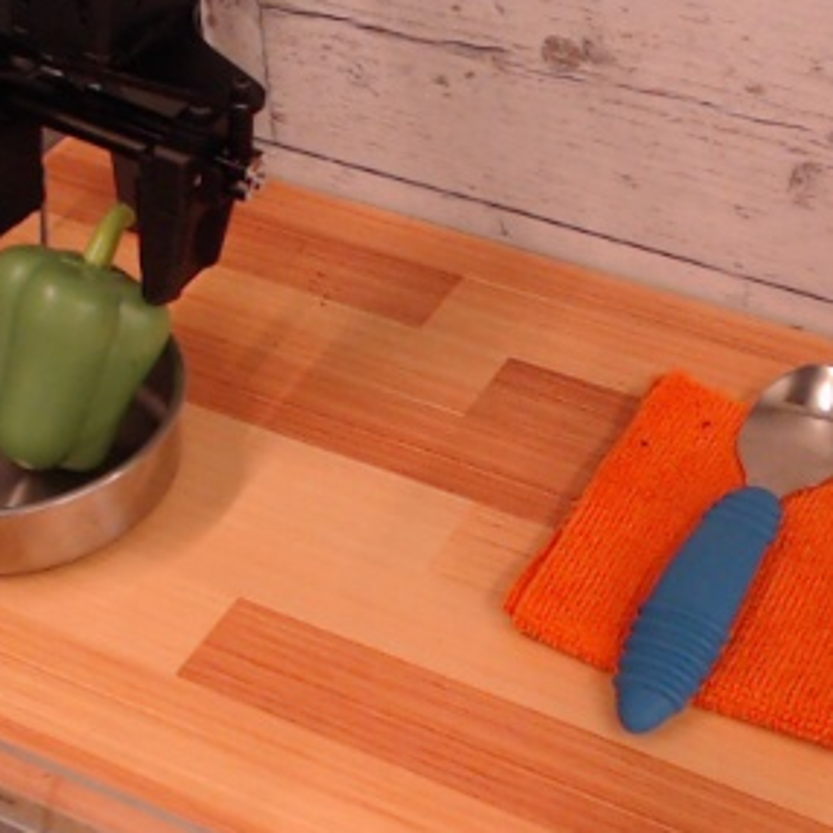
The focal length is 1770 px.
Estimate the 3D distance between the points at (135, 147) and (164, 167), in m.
0.018
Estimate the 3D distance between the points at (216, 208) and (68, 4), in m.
0.069
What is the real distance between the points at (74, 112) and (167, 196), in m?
0.036
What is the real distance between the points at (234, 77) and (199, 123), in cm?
1.4
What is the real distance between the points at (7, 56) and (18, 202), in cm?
4.4
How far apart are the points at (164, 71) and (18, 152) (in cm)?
7.0
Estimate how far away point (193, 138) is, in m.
0.441
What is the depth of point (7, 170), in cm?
48.4
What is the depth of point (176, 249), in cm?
45.6
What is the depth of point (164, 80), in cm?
43.3
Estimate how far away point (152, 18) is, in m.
0.444
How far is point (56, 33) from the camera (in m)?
0.432
